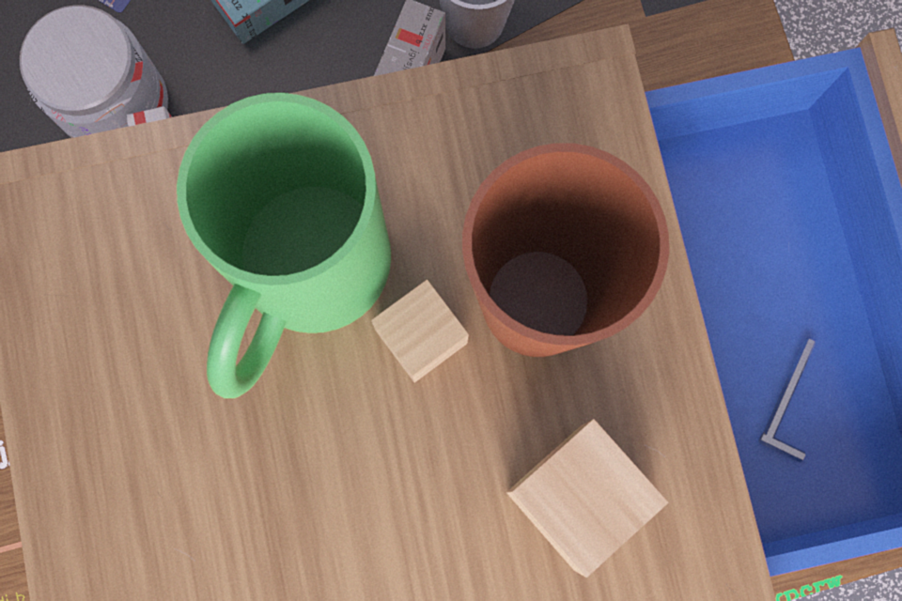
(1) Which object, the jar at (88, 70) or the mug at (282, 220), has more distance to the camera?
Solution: The jar is further.
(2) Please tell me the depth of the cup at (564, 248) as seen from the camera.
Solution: Somewhere near 46.3 centimeters.
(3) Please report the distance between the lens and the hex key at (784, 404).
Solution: Approximately 55.3 centimeters.
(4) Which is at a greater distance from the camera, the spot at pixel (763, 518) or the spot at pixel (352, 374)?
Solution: It's the spot at pixel (763, 518).
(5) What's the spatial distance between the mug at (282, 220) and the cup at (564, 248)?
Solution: It's about 11.9 centimeters.
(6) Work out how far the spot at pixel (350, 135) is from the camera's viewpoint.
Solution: It's 37.4 centimeters away.
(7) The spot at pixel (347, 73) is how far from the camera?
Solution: 88.7 centimeters or so.
